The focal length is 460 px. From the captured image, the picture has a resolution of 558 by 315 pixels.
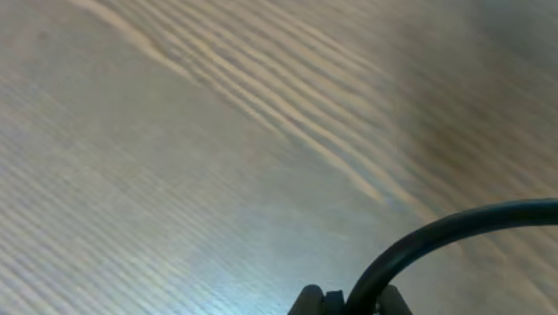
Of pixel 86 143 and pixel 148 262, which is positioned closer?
pixel 148 262

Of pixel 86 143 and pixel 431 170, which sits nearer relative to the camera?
pixel 431 170

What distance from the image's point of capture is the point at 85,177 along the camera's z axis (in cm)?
33.9

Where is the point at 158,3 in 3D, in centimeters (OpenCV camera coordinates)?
(-8.8, -11.5, 35.8)

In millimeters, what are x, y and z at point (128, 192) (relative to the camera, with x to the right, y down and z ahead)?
(-100, 24, 331)

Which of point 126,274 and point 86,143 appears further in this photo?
point 86,143

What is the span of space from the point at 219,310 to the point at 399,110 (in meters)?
0.178

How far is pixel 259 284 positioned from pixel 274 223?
0.040m

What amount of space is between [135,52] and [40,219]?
5.19 inches

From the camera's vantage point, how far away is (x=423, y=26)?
1.051 ft

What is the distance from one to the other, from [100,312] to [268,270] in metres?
0.112

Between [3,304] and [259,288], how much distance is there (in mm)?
169

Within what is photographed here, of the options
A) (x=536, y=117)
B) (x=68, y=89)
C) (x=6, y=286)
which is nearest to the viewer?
(x=536, y=117)

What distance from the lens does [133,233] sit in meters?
0.325

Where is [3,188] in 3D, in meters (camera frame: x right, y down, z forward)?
(-0.187, 0.021, 0.347)

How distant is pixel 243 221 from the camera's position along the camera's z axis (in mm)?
314

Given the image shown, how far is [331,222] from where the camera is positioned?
30.4 centimetres

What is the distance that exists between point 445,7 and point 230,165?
193mm

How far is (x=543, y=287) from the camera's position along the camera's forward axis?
0.273 m

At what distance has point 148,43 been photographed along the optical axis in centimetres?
35.2

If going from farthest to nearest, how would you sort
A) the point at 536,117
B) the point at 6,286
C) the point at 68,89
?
the point at 68,89
the point at 6,286
the point at 536,117

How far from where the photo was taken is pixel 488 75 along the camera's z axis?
30.5cm

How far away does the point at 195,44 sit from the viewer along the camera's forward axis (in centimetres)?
34.6
